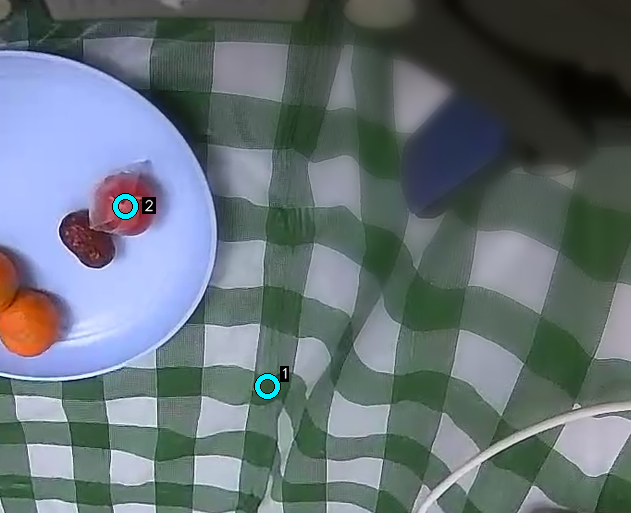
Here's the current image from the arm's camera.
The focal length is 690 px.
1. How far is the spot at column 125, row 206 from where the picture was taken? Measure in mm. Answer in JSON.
{"result_mm": 316}
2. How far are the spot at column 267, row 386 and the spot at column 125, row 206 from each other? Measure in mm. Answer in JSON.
{"result_mm": 159}
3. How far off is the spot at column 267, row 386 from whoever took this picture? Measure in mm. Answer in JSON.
{"result_mm": 419}
